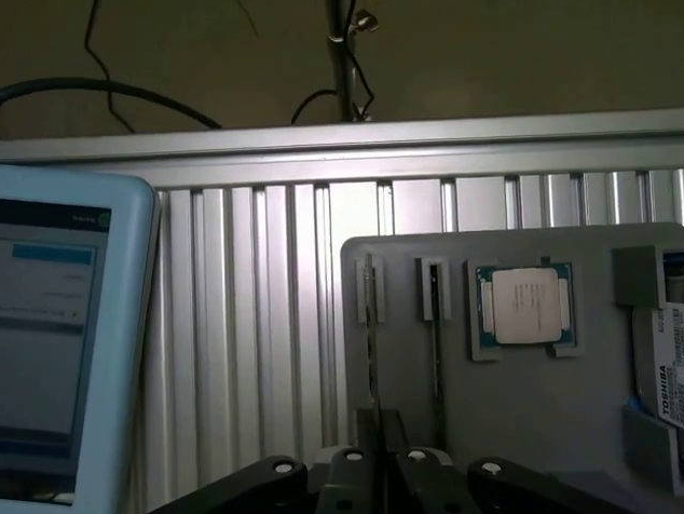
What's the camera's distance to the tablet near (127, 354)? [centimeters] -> about 23.4 centimeters
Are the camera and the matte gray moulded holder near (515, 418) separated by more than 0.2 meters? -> yep
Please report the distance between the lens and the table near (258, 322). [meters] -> about 0.265 meters
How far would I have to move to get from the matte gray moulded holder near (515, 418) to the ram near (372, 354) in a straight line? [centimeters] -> about 9.4 centimeters
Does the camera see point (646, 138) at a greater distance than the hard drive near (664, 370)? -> yep
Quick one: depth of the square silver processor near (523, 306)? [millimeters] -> about 245 millimeters
